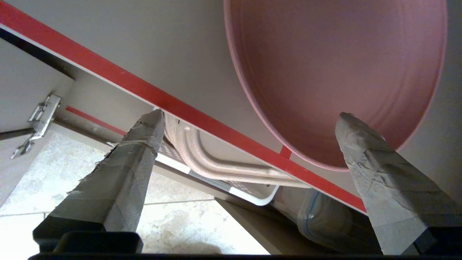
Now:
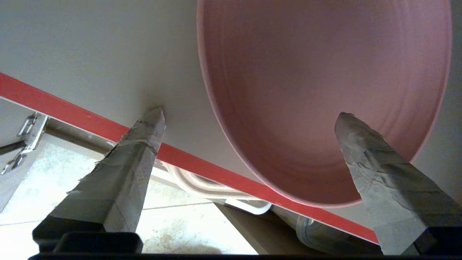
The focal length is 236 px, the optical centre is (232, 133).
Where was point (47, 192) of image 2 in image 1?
[50, 184]
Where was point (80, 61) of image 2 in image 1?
[115, 22]
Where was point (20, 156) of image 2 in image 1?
[29, 142]
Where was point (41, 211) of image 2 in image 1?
[43, 203]
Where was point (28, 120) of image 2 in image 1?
[38, 107]
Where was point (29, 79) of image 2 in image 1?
[70, 35]
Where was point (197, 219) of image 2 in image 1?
[197, 216]
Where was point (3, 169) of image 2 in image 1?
[13, 153]
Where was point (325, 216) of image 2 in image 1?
[331, 189]
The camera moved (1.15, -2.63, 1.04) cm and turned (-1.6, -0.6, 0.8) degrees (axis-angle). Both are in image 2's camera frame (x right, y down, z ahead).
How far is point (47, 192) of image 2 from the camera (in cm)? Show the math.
Match in image 1: (50, 184)
Lens distortion: small
With the camera's turn undone = (50, 184) rotated by (1.6, 0.6, -0.8) degrees = (56, 179)
Disparity in y = 179 - 192 = -13 px
Pixels from centre = 179 - 133 = 46 px
Depth = (focal length * move down - pixels from centre * move ahead) / disparity = (236 * (-2.63) - 46 * 1.04) / (-13) = (-620.68 - 47.84) / (-13) = -668.52 / (-13) = 51.4 cm
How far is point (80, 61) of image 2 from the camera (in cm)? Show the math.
Match in image 1: (115, 22)
Lens distortion: small
With the camera's turn undone = (115, 22) rotated by (1.6, 0.6, -0.8) degrees = (115, 16)
Disparity in y = 16 - 61 = -45 px
Pixels from centre = 16 - 133 = -117 px
Depth = (focal length * move down - pixels from centre * move ahead) / disparity = (236 * (-2.63) - (-117) * 1.04) / (-45) = (-620.68 - (-121.68)) / (-45) = -499 / (-45) = 11.1 cm
